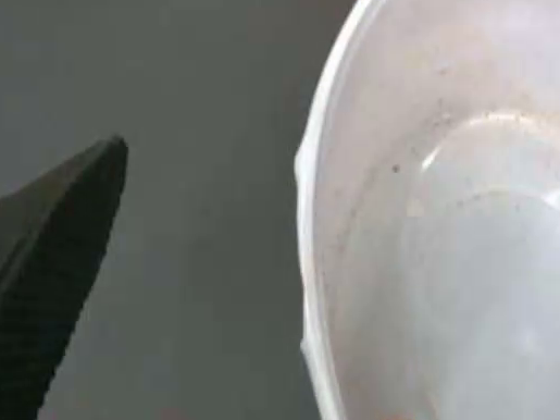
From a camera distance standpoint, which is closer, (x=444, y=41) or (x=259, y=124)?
(x=444, y=41)

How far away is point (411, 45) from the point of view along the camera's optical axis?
0.715ft

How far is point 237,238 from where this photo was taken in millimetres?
246

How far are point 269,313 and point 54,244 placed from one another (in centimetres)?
15.2

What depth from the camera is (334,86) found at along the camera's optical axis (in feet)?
0.56

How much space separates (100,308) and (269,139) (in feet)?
0.32

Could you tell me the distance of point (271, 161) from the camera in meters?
0.26

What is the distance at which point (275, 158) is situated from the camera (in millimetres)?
260

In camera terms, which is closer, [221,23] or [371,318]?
[371,318]

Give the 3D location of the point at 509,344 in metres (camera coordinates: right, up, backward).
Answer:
(0.104, -0.045, -0.239)

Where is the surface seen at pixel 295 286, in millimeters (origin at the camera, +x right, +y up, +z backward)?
(7, -25, -240)

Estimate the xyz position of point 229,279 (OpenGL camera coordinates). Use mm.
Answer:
(-22, -23, -240)

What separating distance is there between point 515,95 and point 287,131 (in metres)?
0.12

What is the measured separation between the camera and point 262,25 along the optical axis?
286 mm

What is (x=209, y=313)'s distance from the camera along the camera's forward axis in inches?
9.22

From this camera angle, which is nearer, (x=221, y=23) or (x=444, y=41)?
(x=444, y=41)

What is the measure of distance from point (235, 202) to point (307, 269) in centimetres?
10.8

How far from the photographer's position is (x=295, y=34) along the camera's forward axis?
0.29 meters

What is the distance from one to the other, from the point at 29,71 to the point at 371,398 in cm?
20.2

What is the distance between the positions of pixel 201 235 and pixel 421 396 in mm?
110

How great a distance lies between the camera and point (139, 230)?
0.800 ft
